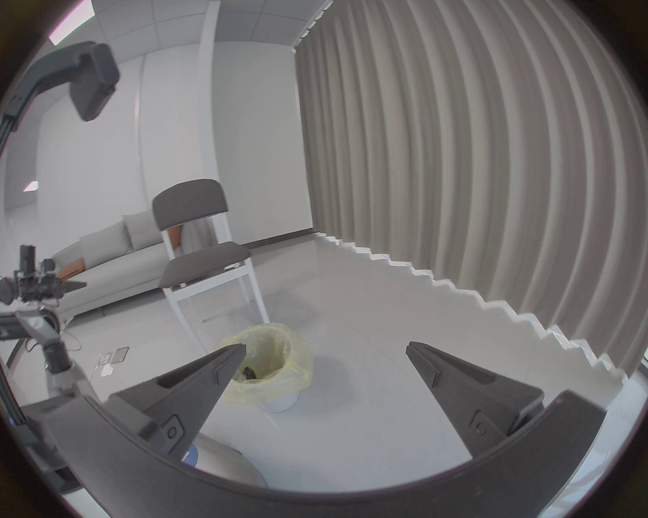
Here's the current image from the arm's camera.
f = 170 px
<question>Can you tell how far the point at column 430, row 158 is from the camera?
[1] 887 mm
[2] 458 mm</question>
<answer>1</answer>
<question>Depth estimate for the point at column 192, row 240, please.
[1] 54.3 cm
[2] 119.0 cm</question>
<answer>2</answer>
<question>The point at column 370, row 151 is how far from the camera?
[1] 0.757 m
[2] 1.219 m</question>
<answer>2</answer>
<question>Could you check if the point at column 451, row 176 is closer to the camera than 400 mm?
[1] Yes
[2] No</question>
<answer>2</answer>
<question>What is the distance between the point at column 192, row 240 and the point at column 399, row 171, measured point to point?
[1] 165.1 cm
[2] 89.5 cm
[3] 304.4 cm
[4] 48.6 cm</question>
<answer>1</answer>
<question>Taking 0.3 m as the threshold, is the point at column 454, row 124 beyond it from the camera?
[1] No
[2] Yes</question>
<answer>2</answer>
